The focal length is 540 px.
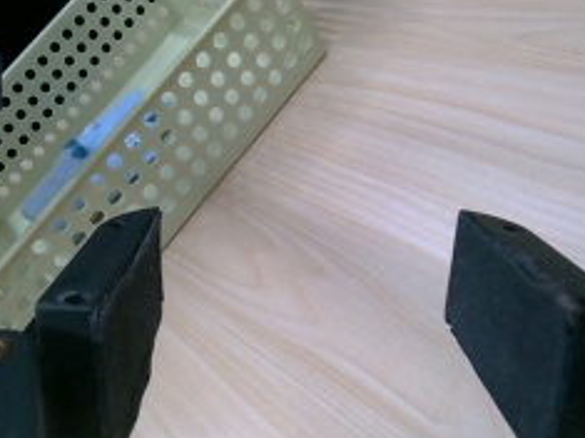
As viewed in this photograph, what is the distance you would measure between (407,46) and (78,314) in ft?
1.015

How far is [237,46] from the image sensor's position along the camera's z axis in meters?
0.311

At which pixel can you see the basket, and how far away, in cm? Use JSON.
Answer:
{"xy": [225, 58], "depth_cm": 30.9}

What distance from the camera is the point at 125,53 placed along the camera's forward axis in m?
0.466

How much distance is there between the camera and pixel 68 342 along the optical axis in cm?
6.1

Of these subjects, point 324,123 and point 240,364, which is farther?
point 324,123

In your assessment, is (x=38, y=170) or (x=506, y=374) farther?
(x=38, y=170)

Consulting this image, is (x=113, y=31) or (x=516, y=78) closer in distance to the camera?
(x=516, y=78)

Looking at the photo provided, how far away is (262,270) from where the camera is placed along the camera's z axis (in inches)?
11.50

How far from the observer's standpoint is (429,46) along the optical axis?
0.321 m

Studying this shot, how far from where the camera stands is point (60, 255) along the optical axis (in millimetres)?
287

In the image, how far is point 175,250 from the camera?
33.4cm

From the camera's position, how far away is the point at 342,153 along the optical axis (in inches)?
12.20

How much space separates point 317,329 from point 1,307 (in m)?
0.165

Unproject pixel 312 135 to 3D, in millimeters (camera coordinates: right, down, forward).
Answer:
(12, -51, 330)

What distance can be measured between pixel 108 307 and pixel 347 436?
18.6cm

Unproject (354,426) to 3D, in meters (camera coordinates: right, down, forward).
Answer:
(0.025, 0.085, 0.225)

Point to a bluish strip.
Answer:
(88, 143)

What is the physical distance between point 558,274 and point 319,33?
0.338 metres
